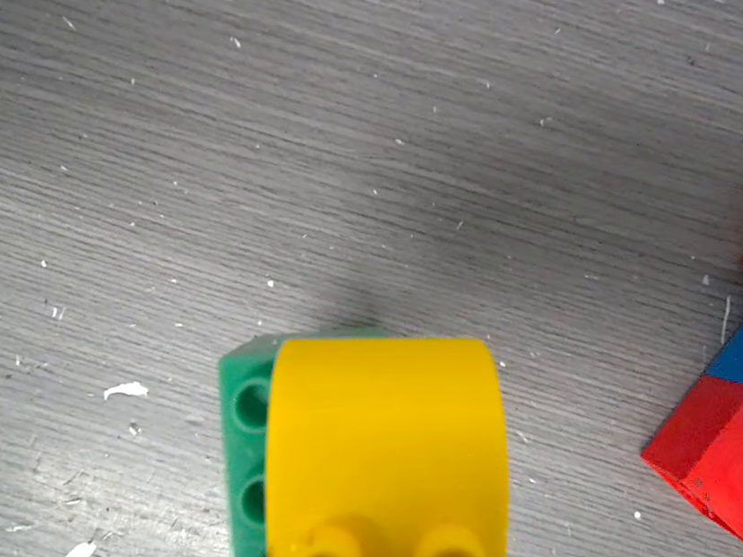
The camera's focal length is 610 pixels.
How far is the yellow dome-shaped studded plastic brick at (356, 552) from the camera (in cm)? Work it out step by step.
Real span ~ 3.1 cm
Edge pixels: (268, 554), (505, 551)
Apparent span = sqrt((505 - 268)**2 + (554 - 551)**2) = 237 px
Depth = focal length * real span / apparent span = 610 * 3.1 / 237 = 8.0 cm
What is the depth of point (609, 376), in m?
0.224
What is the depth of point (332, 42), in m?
0.221
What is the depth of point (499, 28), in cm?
22.1
